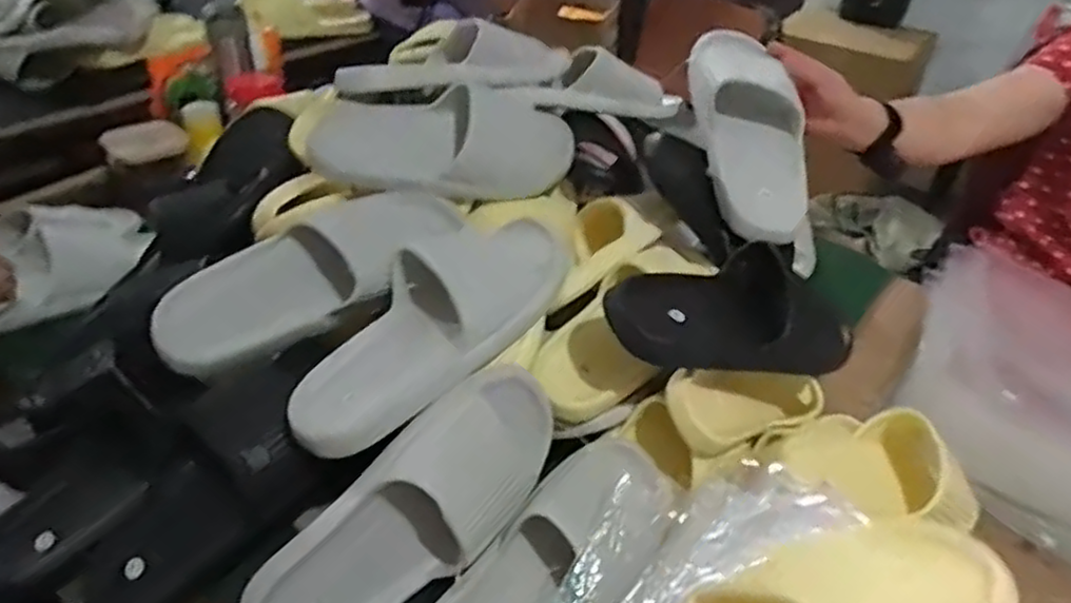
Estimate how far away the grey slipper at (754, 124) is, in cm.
79.2
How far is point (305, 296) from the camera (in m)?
0.634
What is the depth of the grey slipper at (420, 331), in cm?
61.8
